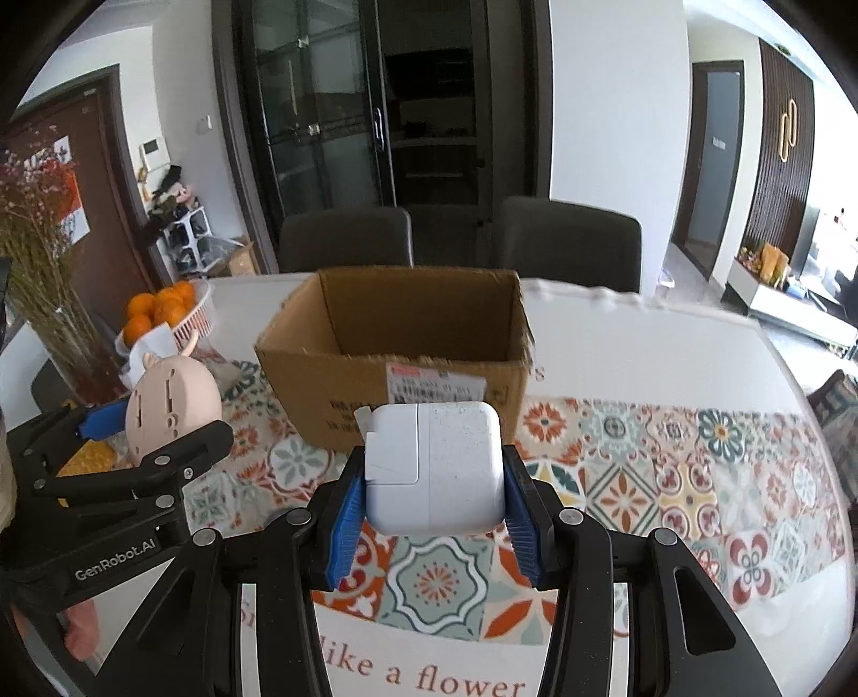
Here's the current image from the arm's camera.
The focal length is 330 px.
> is the white power adapter located at (437, 467) over 0.8 inches wide
[1] Yes [2] No
1
> Between the open cardboard box located at (396, 343) and the white power adapter located at (437, 467), which is nearer the lens?
[1] the white power adapter [2] the open cardboard box
1
